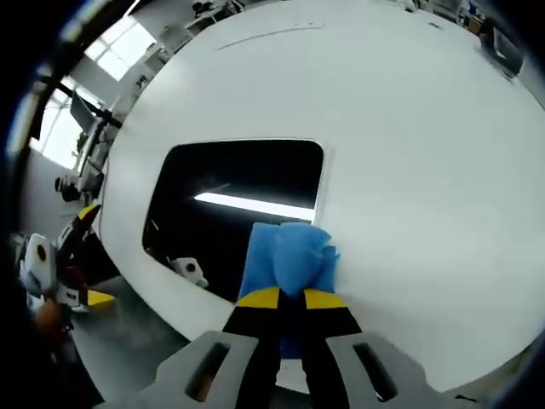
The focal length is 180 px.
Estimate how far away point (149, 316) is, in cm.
17.6
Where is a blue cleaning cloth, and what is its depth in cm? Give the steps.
Position in the image: (290, 256)
Endpoints: (288, 222), (288, 295)
Span in the image = 295 - 222 = 73 px
Physical span ≈ 4.6 cm
Distance from the camera = focal length · physical span / span in the image = 180 · 4.6 / 73 = 11.3 cm
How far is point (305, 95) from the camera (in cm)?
18.1
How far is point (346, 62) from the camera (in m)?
0.18
